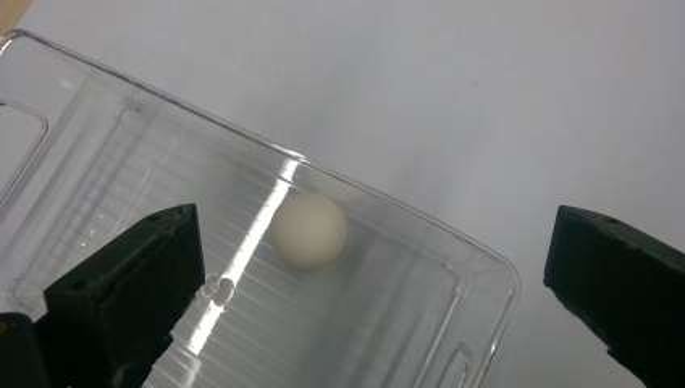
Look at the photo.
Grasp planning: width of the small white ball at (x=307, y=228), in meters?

Maybe 0.040 m.

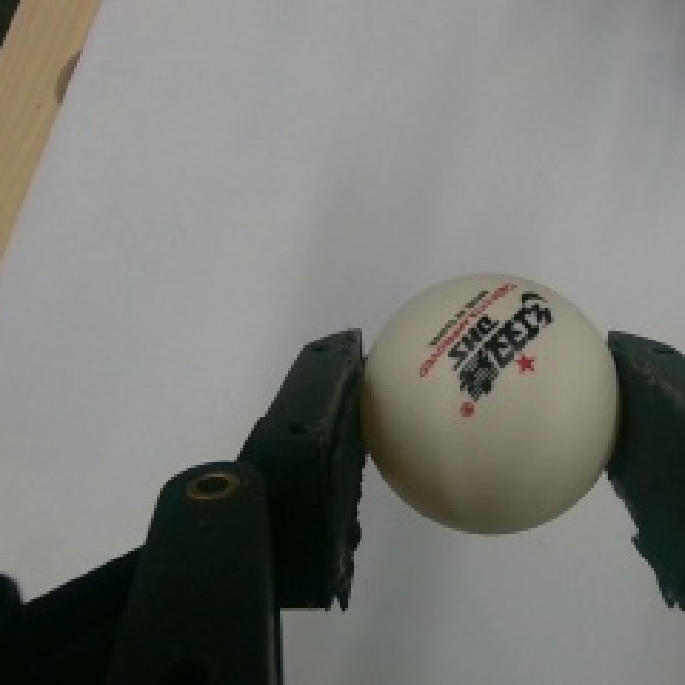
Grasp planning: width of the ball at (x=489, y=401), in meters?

Maybe 0.034 m.

